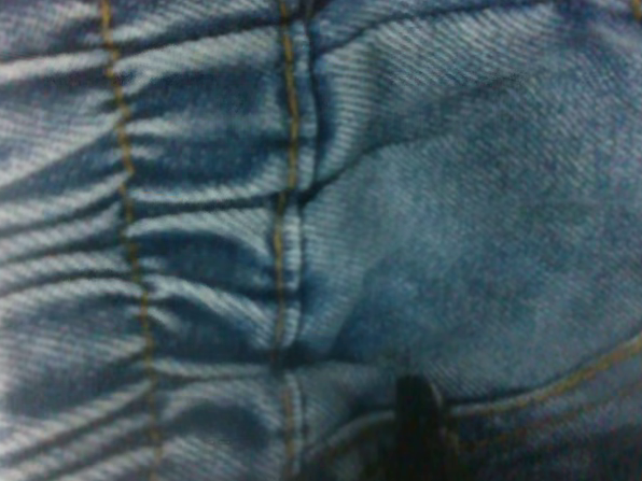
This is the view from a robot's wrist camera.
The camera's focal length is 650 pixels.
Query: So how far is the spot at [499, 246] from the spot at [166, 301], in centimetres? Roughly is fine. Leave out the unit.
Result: 7
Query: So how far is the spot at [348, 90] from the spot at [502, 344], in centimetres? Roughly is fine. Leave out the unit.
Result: 6
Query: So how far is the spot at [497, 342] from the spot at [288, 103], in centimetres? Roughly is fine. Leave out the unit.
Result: 7
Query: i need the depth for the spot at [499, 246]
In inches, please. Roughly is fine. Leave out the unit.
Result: 5
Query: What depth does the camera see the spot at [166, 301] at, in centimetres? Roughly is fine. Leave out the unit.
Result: 13
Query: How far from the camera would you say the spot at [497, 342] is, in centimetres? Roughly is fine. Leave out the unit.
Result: 14
